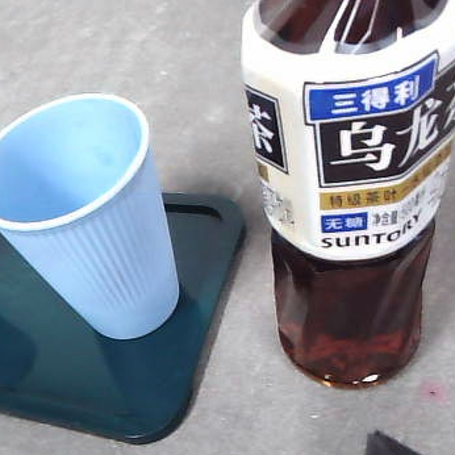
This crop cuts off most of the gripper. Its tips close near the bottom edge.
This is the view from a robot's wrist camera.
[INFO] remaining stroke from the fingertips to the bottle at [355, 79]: 5.4 cm
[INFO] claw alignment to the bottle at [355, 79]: right 5.1 cm, up 7.2 cm
